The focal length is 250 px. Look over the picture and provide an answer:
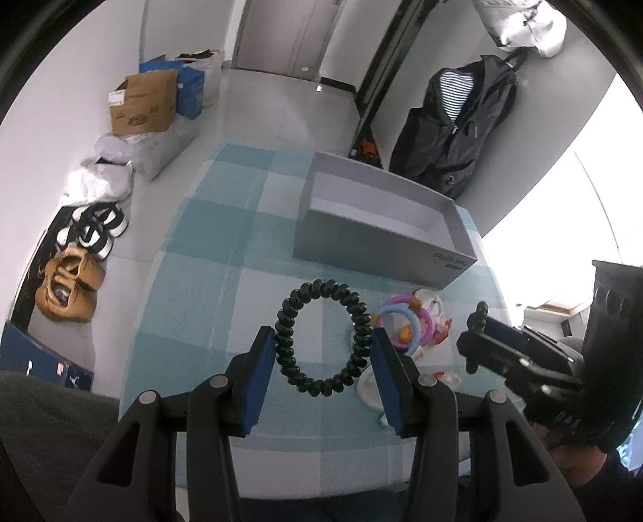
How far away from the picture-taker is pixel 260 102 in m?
1.31

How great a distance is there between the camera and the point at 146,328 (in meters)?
0.15

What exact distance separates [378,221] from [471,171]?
15.59 inches

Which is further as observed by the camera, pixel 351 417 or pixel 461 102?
pixel 461 102

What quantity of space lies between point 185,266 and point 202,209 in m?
0.07

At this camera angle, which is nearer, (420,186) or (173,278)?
(173,278)

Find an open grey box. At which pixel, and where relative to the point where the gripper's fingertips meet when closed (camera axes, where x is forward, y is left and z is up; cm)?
(374, 241), offset (7.9, -4.6, 6.3)

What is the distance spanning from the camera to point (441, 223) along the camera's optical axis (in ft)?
0.95

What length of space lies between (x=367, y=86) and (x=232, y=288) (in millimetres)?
2261

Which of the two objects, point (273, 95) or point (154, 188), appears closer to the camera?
point (154, 188)

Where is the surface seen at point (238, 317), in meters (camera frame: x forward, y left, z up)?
(0.186, 0.065, -0.034)

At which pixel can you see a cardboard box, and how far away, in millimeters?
(143,105), 580 millimeters

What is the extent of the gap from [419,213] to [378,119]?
46.23 inches

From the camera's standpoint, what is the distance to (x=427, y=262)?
0.752 feet

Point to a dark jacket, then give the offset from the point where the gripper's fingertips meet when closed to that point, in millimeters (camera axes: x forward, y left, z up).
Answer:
[454,133], offset (305, -304, 355)

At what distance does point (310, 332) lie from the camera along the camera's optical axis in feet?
0.65

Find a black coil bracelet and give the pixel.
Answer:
(322, 287)

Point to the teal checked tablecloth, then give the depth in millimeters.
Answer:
(209, 281), 194 millimeters

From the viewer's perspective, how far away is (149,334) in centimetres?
15.3

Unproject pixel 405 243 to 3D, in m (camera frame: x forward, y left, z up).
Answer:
(0.208, -0.074, 0.027)

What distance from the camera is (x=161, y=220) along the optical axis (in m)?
0.68

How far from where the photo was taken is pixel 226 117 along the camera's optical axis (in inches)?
43.36
